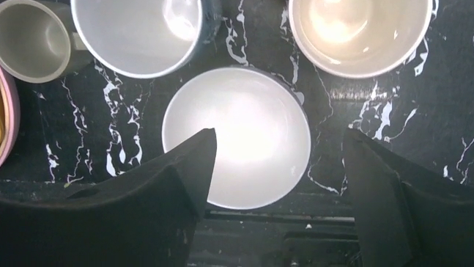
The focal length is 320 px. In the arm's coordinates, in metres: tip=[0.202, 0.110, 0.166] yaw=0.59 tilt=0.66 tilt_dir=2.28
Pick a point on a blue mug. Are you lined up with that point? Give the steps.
Blue mug: pixel (147, 9)
Spot straight below the gripper: (281, 92)
Error right in the picture ≈ -0.113 m
Error up in the picture ≈ 0.061 m
Picture right, in the arm's axes = (cos(yaw), sin(yaw)) = (cos(0.59), sin(0.59)) = (0.831, 0.556)
Picture up, in the arm's axes = (-sin(yaw), cos(yaw)) = (-0.556, 0.831)
Move = error right * picture right + error up * picture up = -0.113 * (0.831, 0.556) + 0.061 * (-0.556, 0.831) = (-0.128, -0.012) m
New position = tip + move = (0.202, 0.110) + (-0.128, -0.012) = (0.074, 0.098) m
Length of the move = sqrt((-0.128)^2 + (-0.012)^2) = 0.129 m
Lined up (within 0.02 m)? 0.129 >= 0.02, so no
